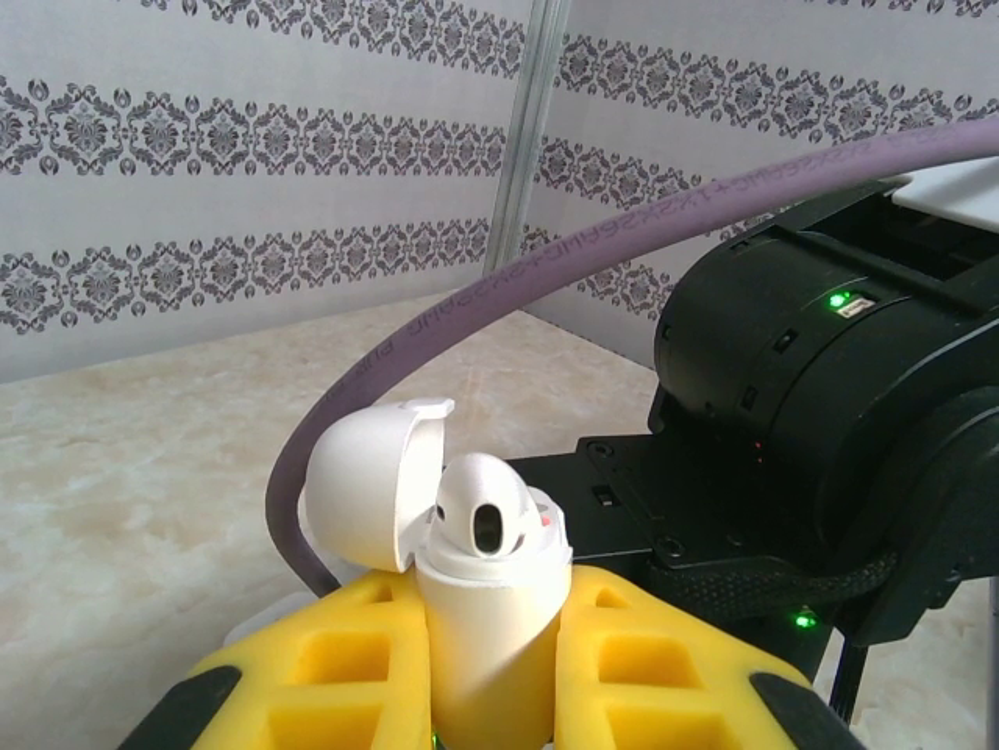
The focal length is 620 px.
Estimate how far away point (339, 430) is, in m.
0.082
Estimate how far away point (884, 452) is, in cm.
11.8
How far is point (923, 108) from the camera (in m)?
0.621
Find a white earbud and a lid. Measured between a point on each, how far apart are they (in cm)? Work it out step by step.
White earbud: pixel (487, 511), depth ≈ 7.6 cm
Lid: pixel (376, 464), depth ≈ 7.7 cm
Offset across the image ≈ 1.5 cm
Depth offset = 7.7 - 7.6 = 0.1 cm
Straight-line distance = √(offset across the image² + depth offset²) = √(1.5² + 0.1²) = 1.5 cm
